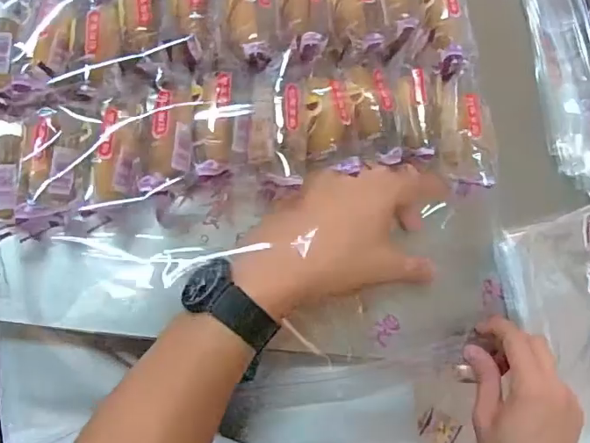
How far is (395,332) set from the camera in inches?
14.86

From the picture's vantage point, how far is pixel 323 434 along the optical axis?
0.45 meters

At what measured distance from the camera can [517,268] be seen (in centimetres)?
38.4

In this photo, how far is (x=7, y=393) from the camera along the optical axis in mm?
456

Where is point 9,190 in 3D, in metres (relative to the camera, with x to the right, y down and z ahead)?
(-0.170, -0.025, 0.290)

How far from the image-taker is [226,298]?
0.924 ft

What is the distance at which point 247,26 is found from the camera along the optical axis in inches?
12.70

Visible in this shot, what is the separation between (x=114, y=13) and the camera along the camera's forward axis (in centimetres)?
30.4

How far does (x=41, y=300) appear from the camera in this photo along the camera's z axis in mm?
348

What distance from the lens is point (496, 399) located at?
355 millimetres
